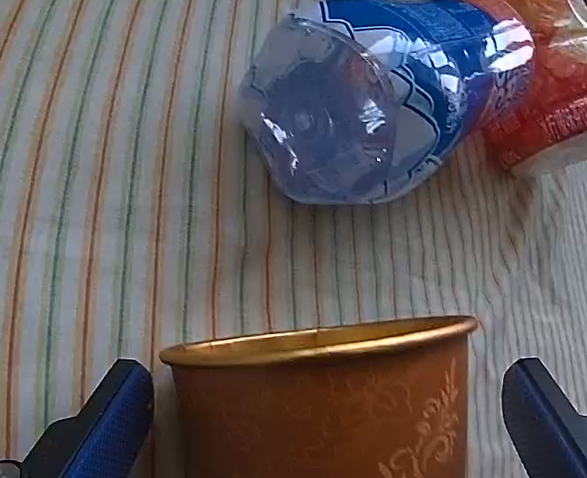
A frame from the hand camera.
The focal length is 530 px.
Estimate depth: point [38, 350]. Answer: 0.115 m, roughly.
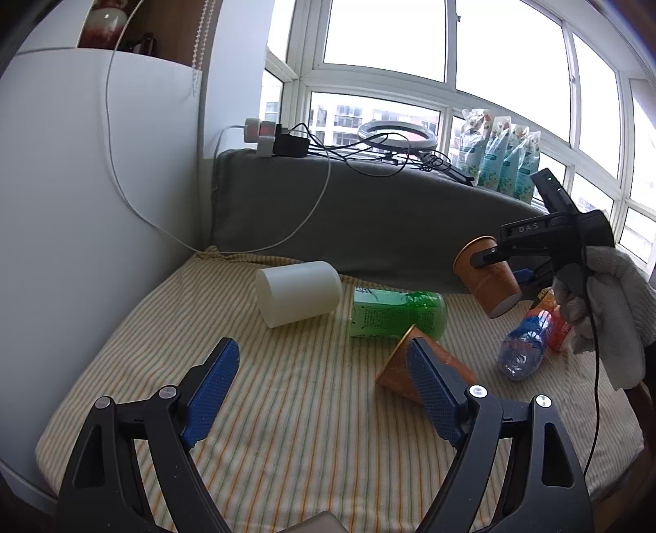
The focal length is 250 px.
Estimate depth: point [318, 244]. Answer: 0.462 m, roughly.
